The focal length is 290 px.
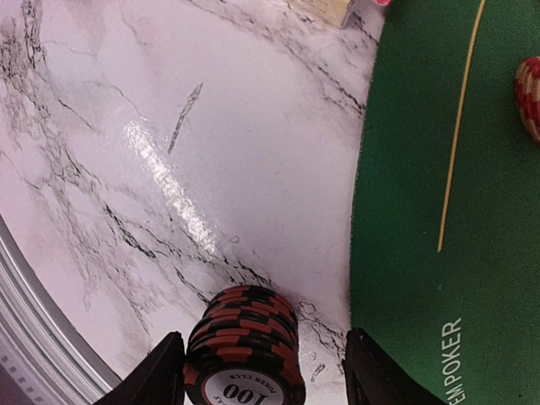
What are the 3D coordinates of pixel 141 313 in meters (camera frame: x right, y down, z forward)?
(-0.056, 0.052, 0.119)

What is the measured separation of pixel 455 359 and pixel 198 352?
0.125 metres

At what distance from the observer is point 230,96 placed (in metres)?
0.099

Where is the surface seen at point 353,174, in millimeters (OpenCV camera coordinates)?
(32, -9, 100)

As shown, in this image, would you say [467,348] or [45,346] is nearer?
[467,348]

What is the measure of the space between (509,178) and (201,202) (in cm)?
12.9

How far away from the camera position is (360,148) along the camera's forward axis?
98mm

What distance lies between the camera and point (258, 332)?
83 mm

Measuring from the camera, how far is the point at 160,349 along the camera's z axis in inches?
3.08

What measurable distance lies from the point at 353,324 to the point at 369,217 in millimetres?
46

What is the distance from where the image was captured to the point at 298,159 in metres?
0.101

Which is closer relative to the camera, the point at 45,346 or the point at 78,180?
the point at 78,180

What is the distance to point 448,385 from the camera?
0.369ft

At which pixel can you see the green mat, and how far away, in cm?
[422,169], 9.6 cm

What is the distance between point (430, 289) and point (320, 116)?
83 millimetres

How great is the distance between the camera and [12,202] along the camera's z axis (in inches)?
4.57

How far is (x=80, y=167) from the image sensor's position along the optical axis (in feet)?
0.357

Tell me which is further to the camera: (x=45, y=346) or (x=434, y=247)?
(x=45, y=346)
